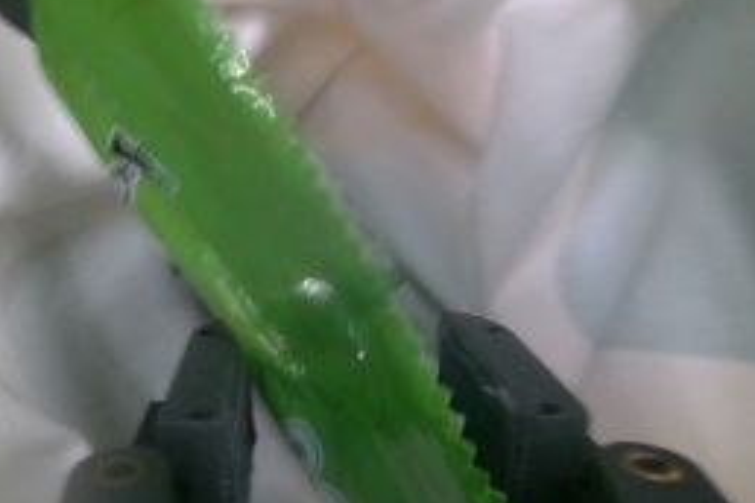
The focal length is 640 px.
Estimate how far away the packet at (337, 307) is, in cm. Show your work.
Physical size ≈ 2.3 cm
Edge pixels: (249, 364), (387, 276)
Size in the image = √((387 - 249)² + (364 - 276)²) = 164 px
Distance from the camera = focal length × physical size / size in the image = 640 × 2.3 / 164 = 9.0 cm
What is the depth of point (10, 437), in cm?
11.6
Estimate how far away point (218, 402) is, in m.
0.079
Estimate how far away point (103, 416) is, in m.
0.130
